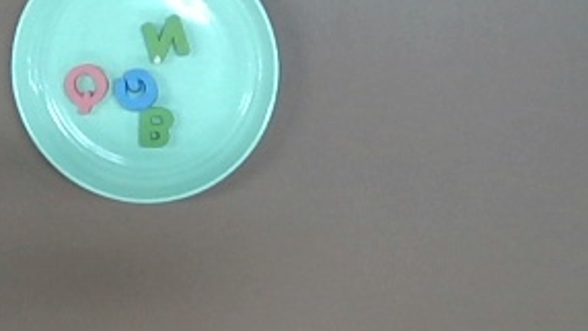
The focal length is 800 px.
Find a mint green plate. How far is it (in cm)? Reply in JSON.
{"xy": [144, 40], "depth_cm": 60.8}
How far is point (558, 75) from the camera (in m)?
0.608
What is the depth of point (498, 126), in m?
0.616
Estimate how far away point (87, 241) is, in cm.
64.1
